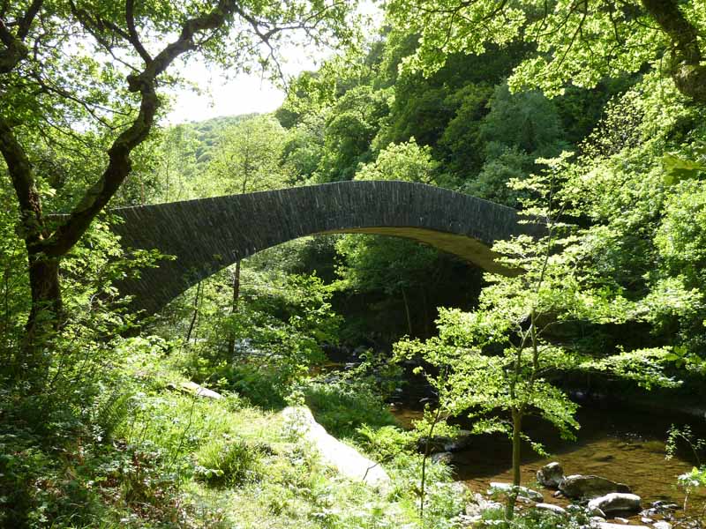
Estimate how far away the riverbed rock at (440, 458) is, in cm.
716.4
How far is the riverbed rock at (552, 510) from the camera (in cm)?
506.2
